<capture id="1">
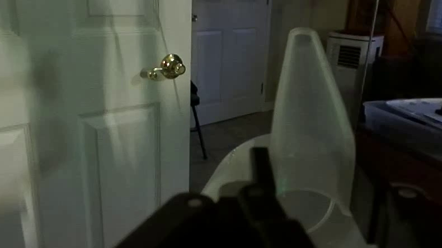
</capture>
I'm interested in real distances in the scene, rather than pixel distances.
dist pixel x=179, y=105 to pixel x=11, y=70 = 0.5 m
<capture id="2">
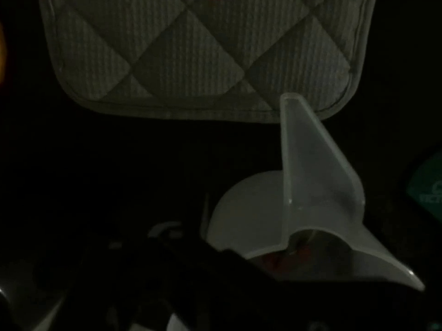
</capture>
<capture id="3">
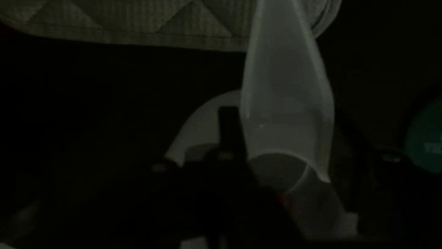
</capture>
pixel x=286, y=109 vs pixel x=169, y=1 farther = Pixel x=169, y=1
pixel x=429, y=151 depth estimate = 0.3 m
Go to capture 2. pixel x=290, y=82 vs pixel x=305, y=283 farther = Pixel x=290, y=82
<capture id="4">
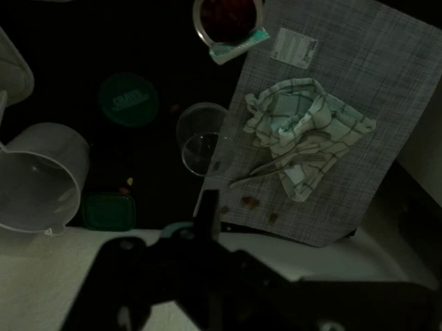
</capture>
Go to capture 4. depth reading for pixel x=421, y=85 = 0.5 m
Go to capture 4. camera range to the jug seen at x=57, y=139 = 0.5 m
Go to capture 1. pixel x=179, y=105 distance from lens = 1.2 m
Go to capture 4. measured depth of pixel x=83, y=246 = 0.6 m
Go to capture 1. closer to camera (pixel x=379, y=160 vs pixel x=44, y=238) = Pixel x=44, y=238
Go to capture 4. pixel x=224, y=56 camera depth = 0.4 m
